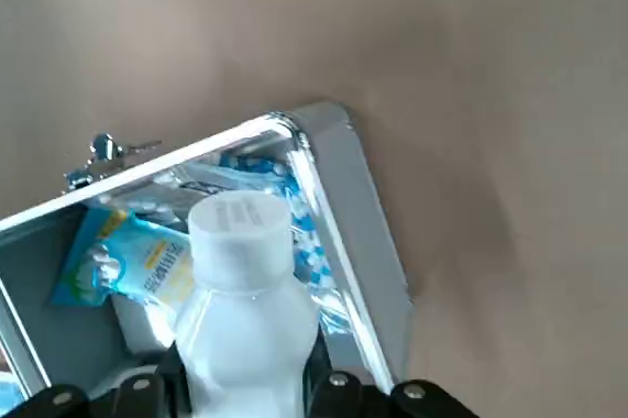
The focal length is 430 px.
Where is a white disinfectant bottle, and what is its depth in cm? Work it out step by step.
Pixel: (248, 321)
Opposite edges: (177, 322), (317, 322)
Span in the image = 317 - 177 = 140 px
Physical span ~ 4.1 cm
Distance = focal length * physical span / span in the image = 430 * 4.1 / 140 = 12.6 cm
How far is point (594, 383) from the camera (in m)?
0.279
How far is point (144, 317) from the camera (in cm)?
34.8
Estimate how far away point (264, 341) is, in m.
0.115
